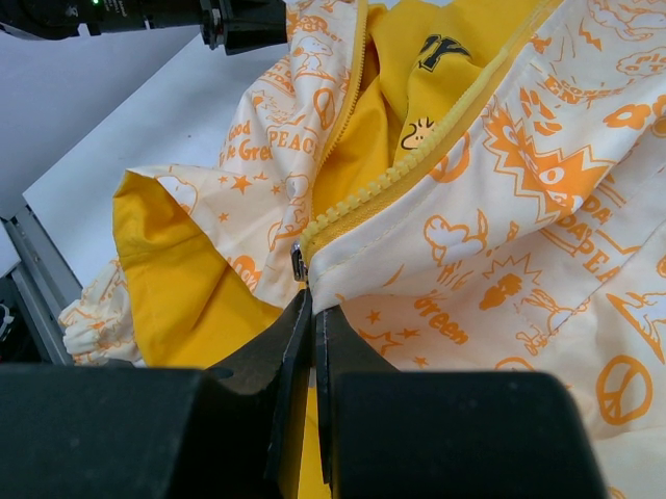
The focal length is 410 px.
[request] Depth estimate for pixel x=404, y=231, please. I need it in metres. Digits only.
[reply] 0.134
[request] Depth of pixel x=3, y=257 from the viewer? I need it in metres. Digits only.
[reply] 0.521
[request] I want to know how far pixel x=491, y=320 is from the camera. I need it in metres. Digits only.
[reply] 0.214
